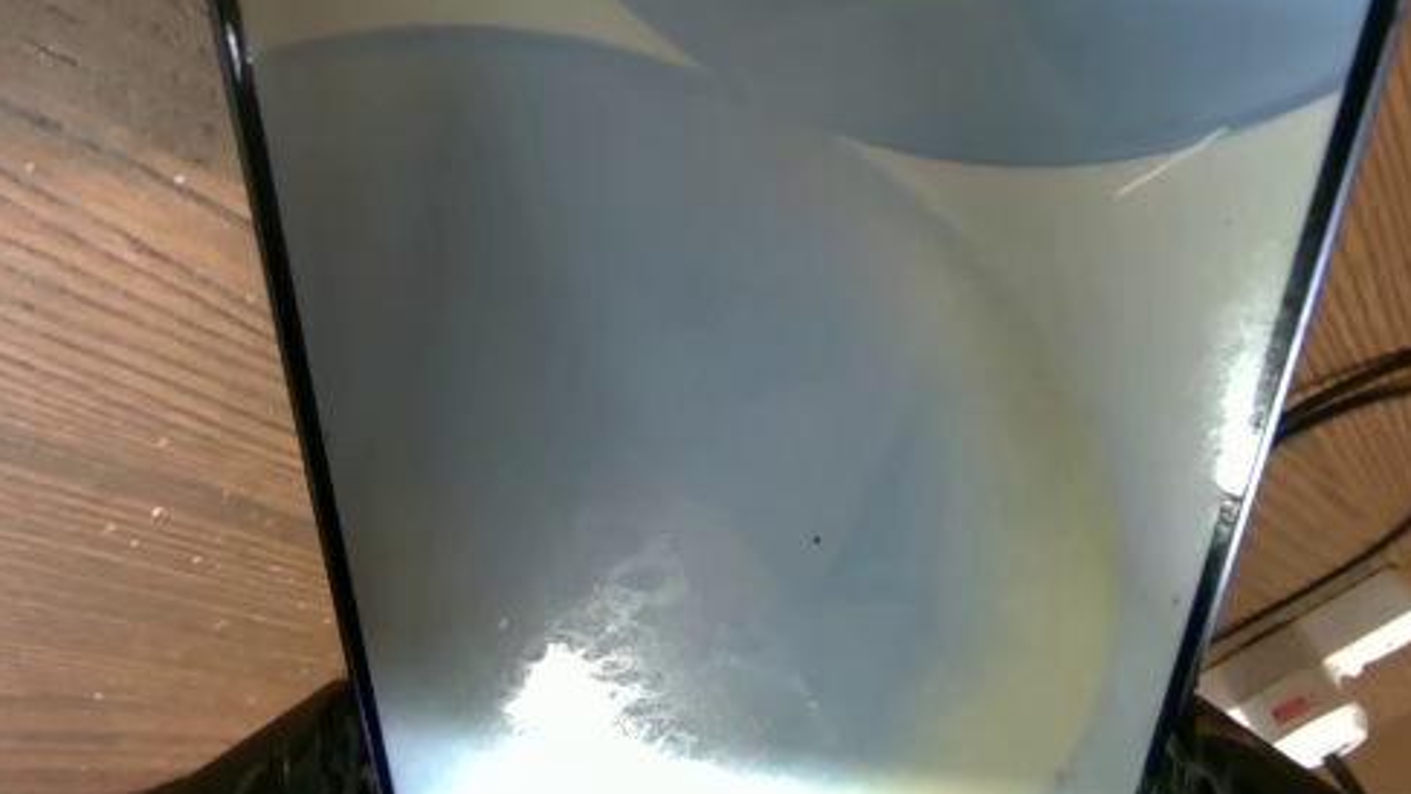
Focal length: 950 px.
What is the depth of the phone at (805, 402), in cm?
7.1
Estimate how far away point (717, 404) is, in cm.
7.2
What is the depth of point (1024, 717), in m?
0.082
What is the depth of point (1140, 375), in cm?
6.9
